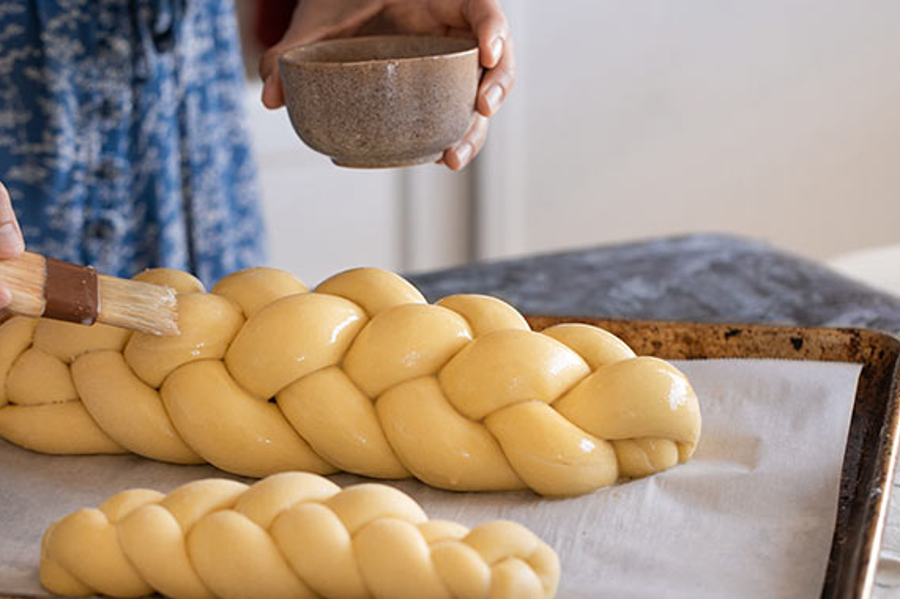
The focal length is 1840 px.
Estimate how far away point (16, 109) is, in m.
1.118
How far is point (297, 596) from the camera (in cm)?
73.3
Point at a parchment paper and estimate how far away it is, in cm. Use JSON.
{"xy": [602, 541], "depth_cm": 77.6}
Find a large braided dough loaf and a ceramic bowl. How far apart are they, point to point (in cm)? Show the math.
Large braided dough loaf: at (342, 388), depth ≈ 83.3 cm
Ceramic bowl: at (382, 96), depth ≈ 84.3 cm
Offset across the image ≈ 13.4 cm
Depth offset = 84.3 - 83.3 = 1.0 cm
Total distance = sqrt(offset across the image^2 + depth offset^2) = sqrt(13.4^2 + 1.0^2) = 13.4 cm
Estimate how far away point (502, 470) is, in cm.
81.4
